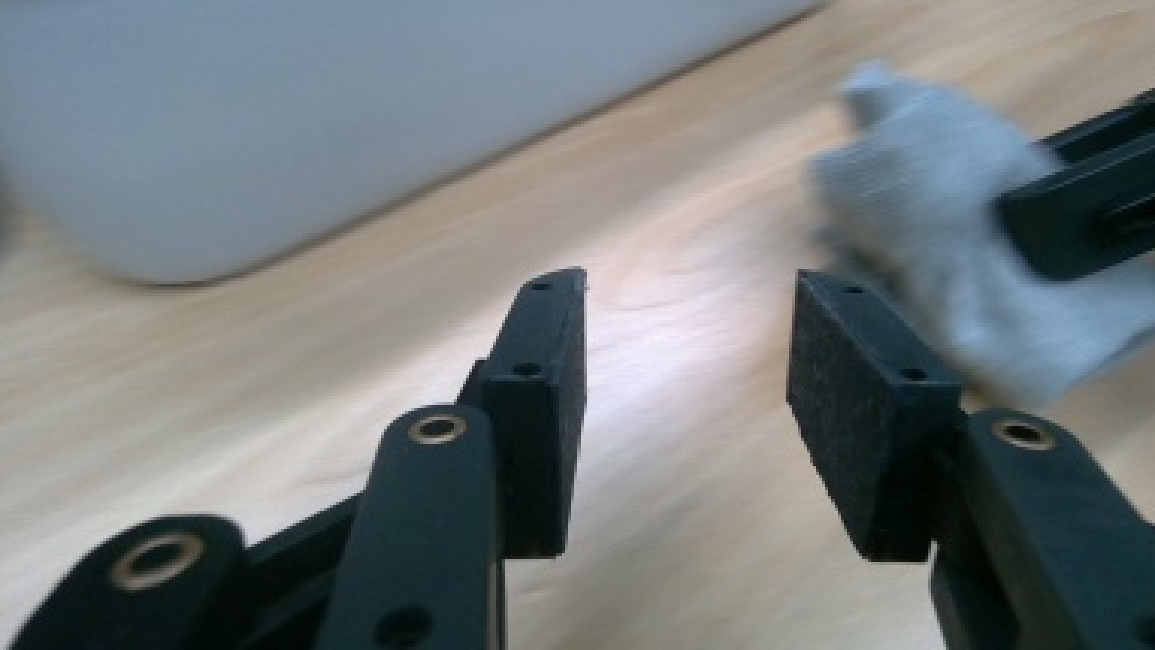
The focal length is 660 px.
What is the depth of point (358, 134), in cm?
15.6
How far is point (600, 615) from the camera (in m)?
0.12
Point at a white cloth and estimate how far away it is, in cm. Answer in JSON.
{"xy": [1029, 334], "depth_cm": 13.8}
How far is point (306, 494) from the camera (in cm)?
12.7
